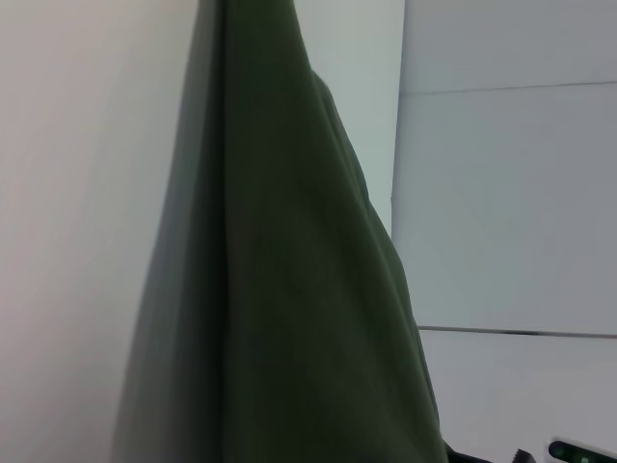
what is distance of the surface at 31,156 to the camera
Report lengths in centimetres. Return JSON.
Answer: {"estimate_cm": 13.0}
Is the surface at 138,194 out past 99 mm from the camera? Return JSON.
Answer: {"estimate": true}
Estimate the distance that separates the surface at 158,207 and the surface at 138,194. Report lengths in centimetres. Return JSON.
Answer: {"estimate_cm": 1.2}
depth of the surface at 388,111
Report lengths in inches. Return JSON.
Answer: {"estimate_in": 32.0}
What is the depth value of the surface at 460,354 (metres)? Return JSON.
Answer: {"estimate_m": 0.789}
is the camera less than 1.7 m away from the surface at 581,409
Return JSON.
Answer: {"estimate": true}
